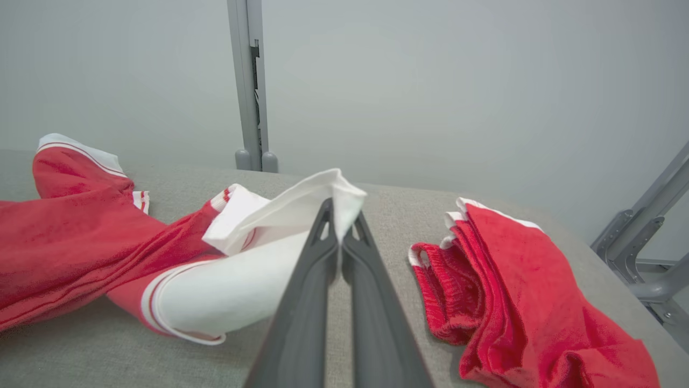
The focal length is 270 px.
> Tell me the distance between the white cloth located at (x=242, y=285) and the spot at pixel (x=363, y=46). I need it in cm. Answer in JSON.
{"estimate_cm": 53.7}
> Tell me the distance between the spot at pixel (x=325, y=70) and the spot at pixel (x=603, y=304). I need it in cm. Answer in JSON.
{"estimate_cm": 56.4}
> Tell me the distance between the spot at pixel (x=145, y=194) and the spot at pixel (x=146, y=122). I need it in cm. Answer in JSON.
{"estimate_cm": 47.7}
